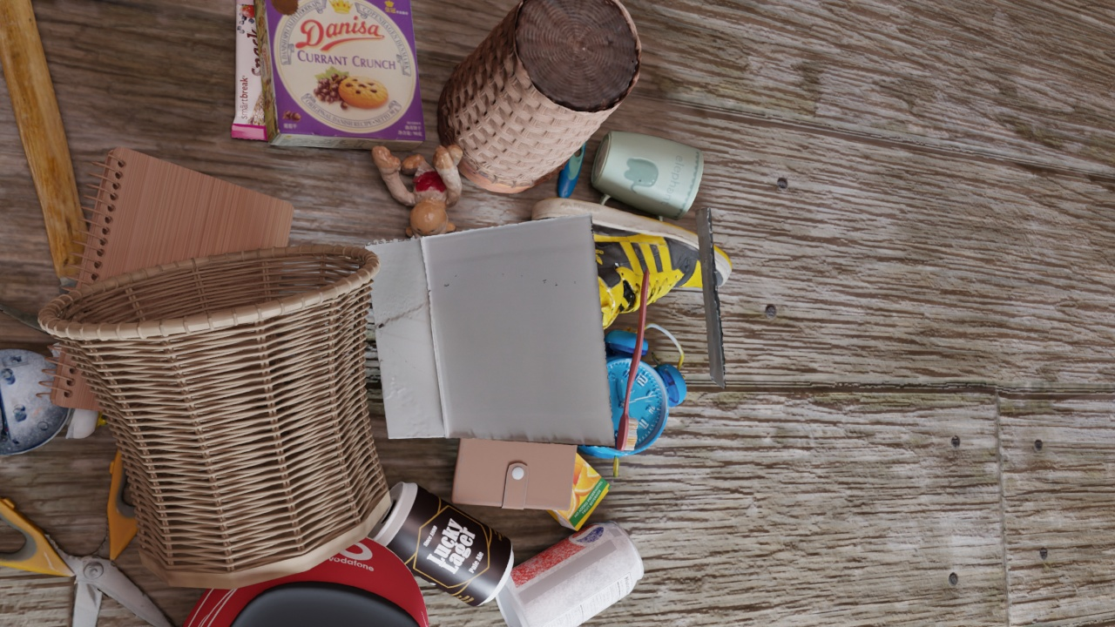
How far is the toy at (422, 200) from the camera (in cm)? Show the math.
Edges: (371, 155), (462, 155)
Physical span ≈ 8.9 cm
Apparent span = 462 − 371 = 91 px
Focal length ≈ 800 px
Distance from the camera = focal length × physical span ÷ apparent span = 800 × 8.9 ÷ 91 = 78.2 cm
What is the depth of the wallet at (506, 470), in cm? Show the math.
Edges: (454, 471), (573, 479)
Physical span ≈ 11.5 cm
Apparent span = √((573 − 454)² + (479 − 471)²) = 119 px
Distance from the camera = focal length × physical span ÷ apparent span = 800 × 11.5 ÷ 119 = 77.3 cm
